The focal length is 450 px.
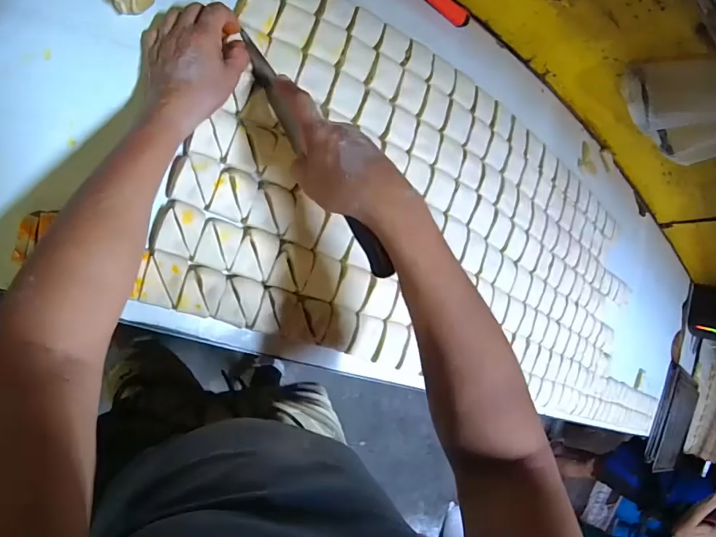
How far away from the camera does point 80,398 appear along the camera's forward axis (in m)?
0.22

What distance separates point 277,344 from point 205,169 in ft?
0.68

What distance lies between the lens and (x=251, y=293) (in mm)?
460

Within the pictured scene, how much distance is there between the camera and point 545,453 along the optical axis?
321mm

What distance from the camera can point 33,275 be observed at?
0.760 feet

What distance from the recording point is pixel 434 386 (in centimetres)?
35.9

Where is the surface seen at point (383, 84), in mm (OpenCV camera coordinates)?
(43, -231, 535)

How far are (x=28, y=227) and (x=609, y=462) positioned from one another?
208.4 centimetres

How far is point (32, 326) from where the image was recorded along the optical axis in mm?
216

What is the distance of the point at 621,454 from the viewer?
1622 mm

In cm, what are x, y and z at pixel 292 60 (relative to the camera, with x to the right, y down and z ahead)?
(-6.0, -23.2, 45.9)

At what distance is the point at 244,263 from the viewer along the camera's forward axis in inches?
17.83

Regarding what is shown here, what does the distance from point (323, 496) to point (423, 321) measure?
15.4cm

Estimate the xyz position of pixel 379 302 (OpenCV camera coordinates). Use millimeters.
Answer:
(27, 41, 553)

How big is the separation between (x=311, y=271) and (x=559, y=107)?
2.029 ft

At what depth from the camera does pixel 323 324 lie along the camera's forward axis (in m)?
0.51

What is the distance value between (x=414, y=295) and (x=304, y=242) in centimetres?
17.5
